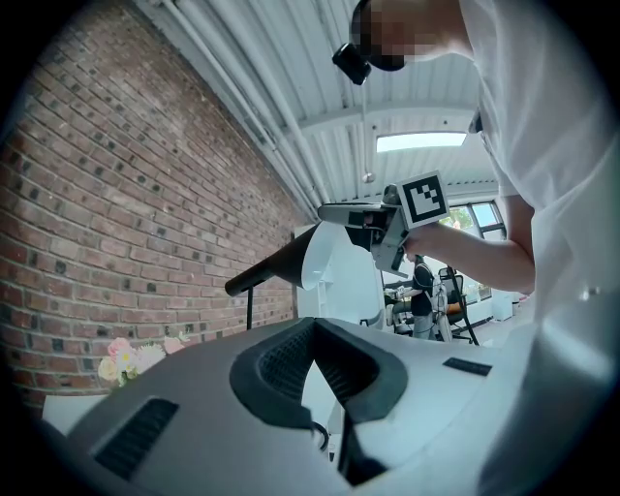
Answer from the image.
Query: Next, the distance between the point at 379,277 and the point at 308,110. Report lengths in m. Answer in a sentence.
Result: The point at 308,110 lies at a distance from the point at 379,277 of about 2.68 m.
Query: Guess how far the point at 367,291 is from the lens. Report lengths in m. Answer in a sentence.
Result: The point at 367,291 appears at a camera distance of 2.42 m.
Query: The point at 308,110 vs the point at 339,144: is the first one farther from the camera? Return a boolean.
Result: false
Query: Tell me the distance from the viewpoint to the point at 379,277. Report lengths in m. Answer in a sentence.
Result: The depth of the point at 379,277 is 2.44 m.
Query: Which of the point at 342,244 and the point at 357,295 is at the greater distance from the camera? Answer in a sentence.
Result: Between the point at 342,244 and the point at 357,295, the object deeper in the scene is the point at 342,244.
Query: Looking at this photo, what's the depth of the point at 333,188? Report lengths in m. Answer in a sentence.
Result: The scene depth at the point at 333,188 is 2.73 m.
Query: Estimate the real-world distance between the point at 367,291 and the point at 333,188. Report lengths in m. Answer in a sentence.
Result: Going straight from the point at 367,291 to the point at 333,188 covers 2.02 m.
